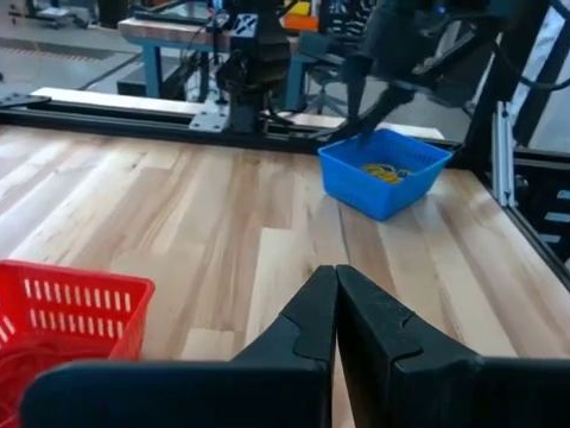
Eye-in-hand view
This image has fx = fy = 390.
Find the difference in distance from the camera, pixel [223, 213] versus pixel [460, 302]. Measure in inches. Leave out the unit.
3.7
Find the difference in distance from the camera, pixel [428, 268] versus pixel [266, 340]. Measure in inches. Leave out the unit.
12.7
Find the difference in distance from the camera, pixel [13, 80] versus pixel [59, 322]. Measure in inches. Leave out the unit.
119.0
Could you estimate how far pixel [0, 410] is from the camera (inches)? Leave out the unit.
9.1
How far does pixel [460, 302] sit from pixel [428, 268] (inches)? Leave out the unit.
2.0
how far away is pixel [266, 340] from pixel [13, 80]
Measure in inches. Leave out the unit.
161.7
